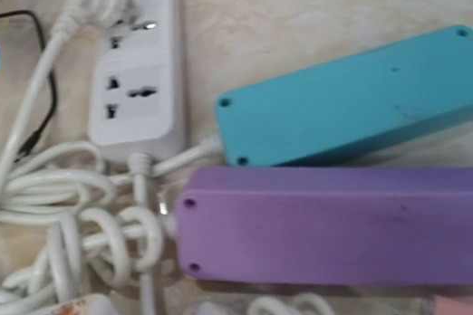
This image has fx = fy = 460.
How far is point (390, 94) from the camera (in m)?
0.23
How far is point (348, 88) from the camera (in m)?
0.24
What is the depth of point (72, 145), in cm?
28.0
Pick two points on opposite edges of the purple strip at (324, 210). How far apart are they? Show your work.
Real span ≈ 5.6 cm
Edge pixels: (324, 168), (324, 284)
Span in the image = 284 - 168 = 116 px
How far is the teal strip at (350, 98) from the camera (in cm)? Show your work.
Real span ≈ 5.5 cm
Edge pixels: (338, 58), (366, 153)
Span in the image = √((366 - 338)² + (153 - 58)²) = 99 px
Distance = focal length · real span / span in the image = 460 · 5.5 / 99 = 25.6 cm
